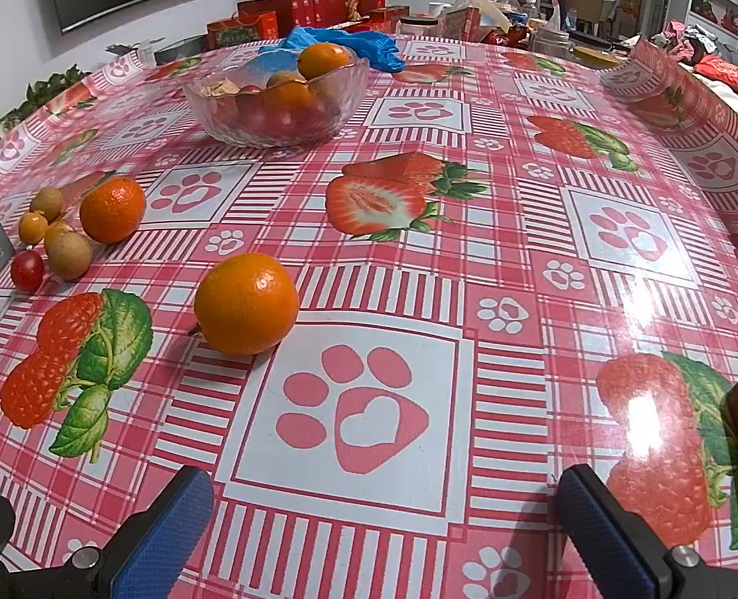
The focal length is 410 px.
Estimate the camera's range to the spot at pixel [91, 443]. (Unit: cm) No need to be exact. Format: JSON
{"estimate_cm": 12}
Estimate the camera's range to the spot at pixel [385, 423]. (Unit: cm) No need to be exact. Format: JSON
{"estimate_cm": 12}
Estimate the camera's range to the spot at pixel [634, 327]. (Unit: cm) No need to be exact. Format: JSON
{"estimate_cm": 15}
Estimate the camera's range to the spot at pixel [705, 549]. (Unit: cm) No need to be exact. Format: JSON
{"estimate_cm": 8}
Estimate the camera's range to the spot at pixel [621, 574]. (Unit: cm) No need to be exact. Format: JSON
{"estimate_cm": 6}
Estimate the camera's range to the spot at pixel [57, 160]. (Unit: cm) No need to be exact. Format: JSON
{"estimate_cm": 32}
